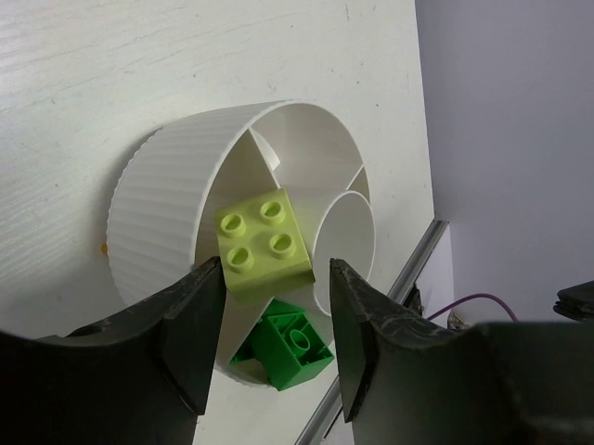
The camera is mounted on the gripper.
Please report the distance between the lens and the dark green lego seen at (284, 345).

The camera sees the dark green lego seen at (284, 345) at a depth of 17.4cm.

At what distance from the camera does the pale green lego seen at (263, 244) appear?

The camera is separated from the pale green lego seen at (263, 244) by 13.9cm.

Which lies at the greater depth: the point at (129, 150) or the point at (208, 379)?

Between the point at (129, 150) and the point at (208, 379), the one lying at greater depth is the point at (129, 150).

I want the one farther from the camera, the point at (245, 19) or the point at (463, 44).

Seen from the camera, of the point at (245, 19) and the point at (463, 44) the further one is the point at (463, 44).

I want to know how far the point at (172, 124) is from the camera.

The point at (172, 124) has a depth from the camera of 20.0cm.

